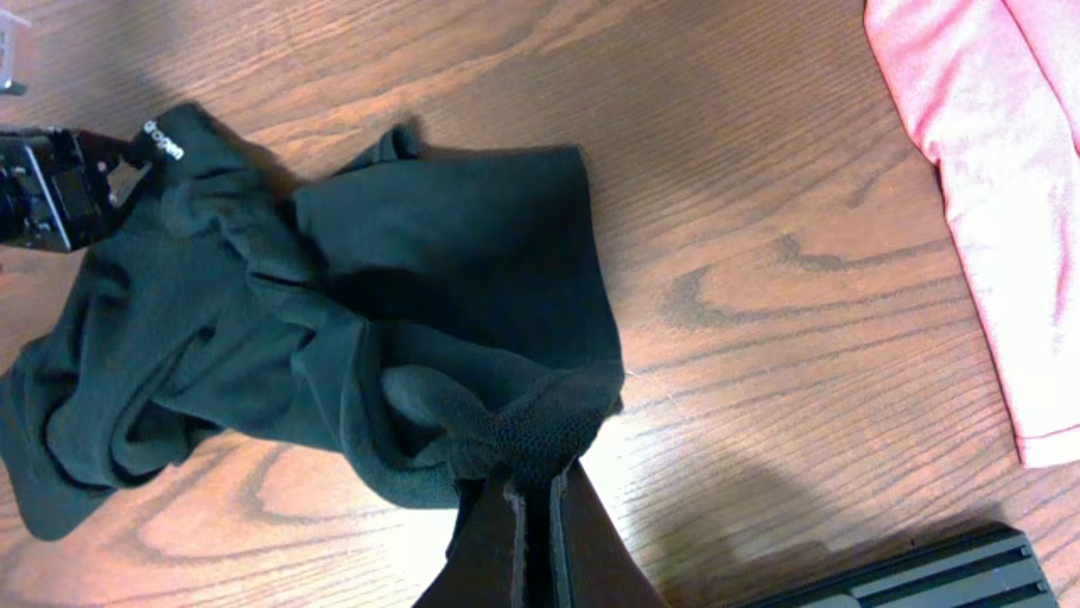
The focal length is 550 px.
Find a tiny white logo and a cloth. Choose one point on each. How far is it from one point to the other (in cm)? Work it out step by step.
Tiny white logo: at (166, 144), depth ≈ 38.4 cm
Cloth: at (451, 313), depth ≈ 36.7 cm
Gap across the image ≈ 23.7 cm
Depth gap = 38.4 − 36.7 = 1.7 cm
Straight-line distance = √(gap across the image² + depth gap²) = √(23.7² + 1.7²) = 23.8 cm
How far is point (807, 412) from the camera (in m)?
0.34
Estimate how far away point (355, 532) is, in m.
0.37
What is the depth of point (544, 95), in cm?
37.8
